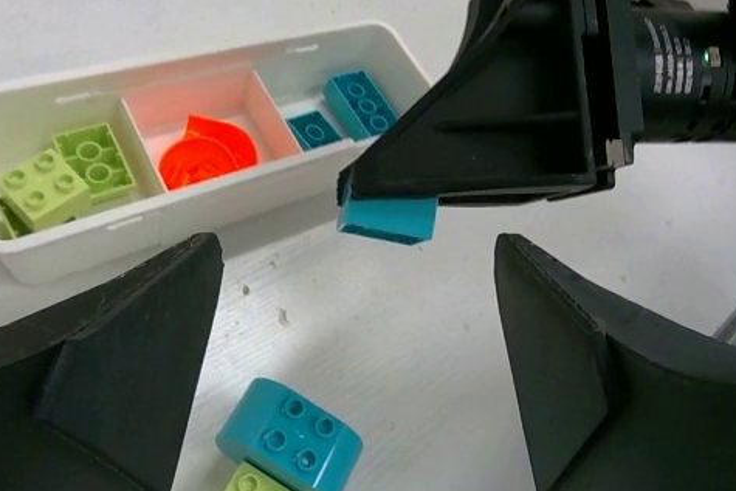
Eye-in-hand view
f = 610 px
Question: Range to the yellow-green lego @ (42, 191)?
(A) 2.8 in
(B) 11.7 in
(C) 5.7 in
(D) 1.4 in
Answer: (B) 11.7 in

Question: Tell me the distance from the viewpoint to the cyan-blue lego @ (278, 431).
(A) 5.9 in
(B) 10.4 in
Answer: (B) 10.4 in

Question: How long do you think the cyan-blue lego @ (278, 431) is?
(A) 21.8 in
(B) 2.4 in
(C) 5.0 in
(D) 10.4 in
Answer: (B) 2.4 in

